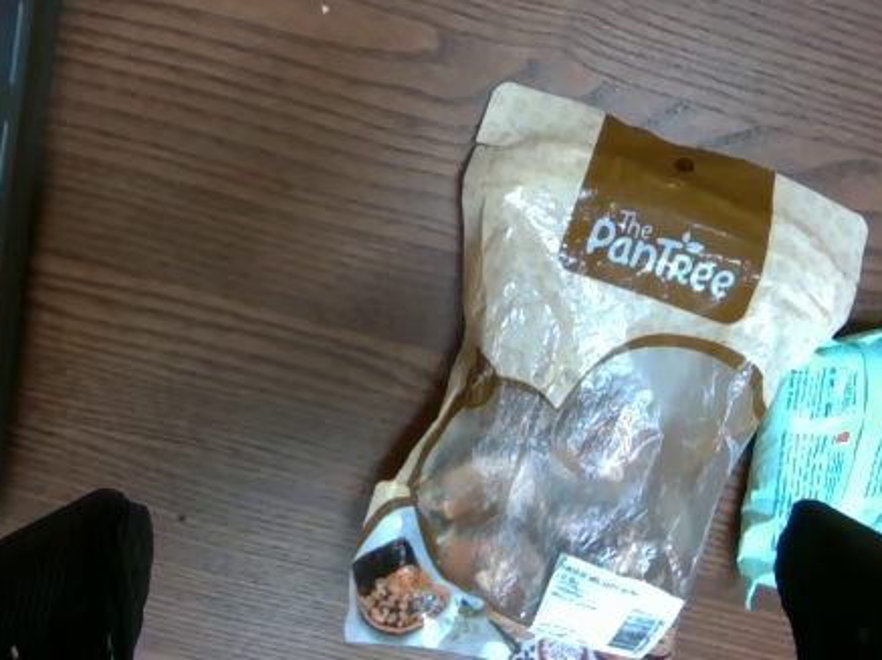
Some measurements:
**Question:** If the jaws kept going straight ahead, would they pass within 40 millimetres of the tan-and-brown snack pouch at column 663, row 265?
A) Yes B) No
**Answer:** B)

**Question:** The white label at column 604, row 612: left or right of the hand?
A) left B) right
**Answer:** B)

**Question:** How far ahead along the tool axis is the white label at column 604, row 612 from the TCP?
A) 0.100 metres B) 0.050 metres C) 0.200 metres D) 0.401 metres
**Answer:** A)

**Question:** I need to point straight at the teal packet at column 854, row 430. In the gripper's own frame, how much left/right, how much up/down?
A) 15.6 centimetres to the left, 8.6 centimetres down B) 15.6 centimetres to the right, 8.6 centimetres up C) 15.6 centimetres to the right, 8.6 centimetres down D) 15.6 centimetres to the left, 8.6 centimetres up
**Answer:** C)

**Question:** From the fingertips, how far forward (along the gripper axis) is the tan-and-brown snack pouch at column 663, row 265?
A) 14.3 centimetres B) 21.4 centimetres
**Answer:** A)

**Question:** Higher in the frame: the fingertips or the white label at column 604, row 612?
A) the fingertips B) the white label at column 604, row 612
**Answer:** A)

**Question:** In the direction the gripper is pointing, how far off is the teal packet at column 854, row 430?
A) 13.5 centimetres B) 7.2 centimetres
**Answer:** A)

